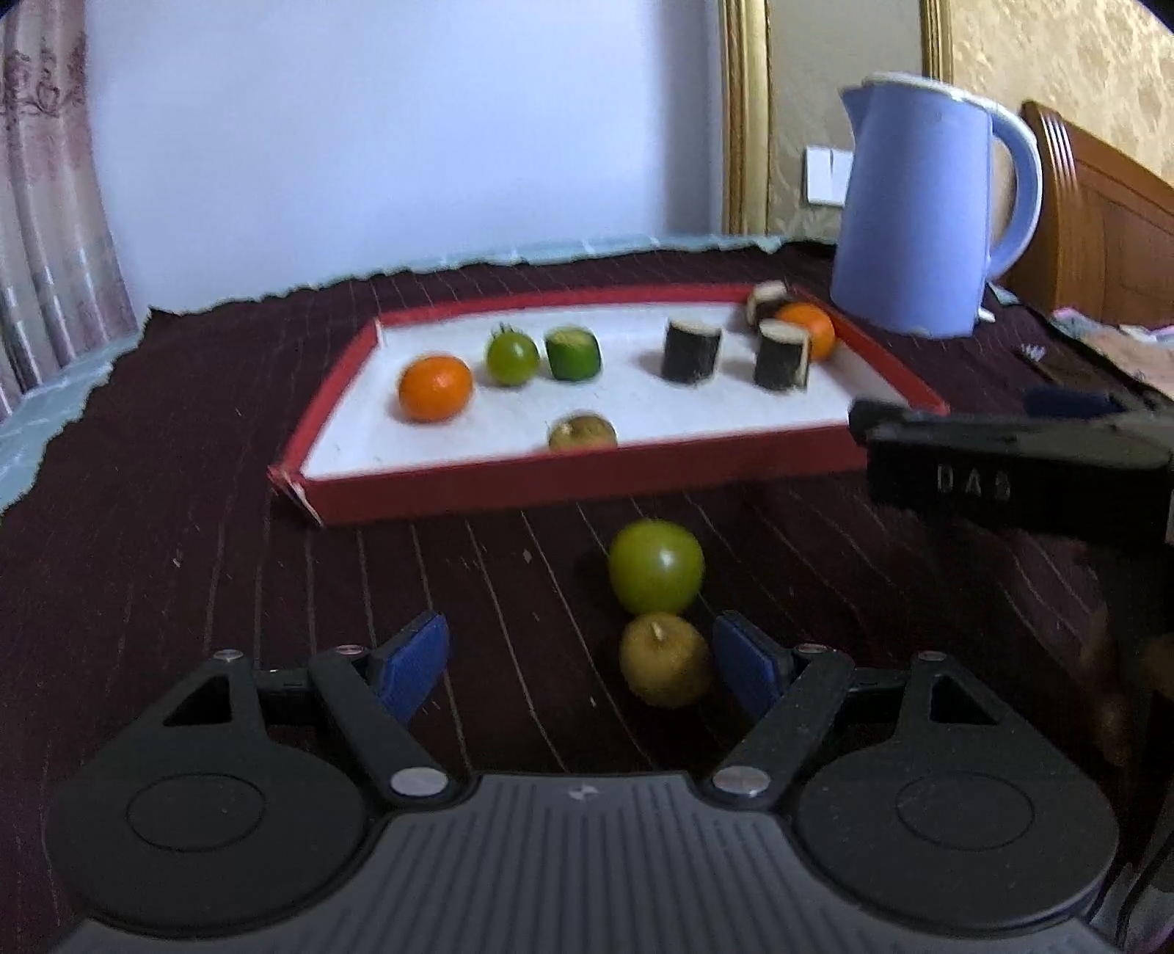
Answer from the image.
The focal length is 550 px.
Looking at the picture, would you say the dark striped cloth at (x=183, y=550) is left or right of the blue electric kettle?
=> Left.
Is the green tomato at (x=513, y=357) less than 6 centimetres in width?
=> Yes.
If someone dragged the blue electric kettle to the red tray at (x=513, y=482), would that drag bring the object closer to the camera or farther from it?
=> Closer.
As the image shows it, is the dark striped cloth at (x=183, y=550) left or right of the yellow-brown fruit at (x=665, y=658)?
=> Left.
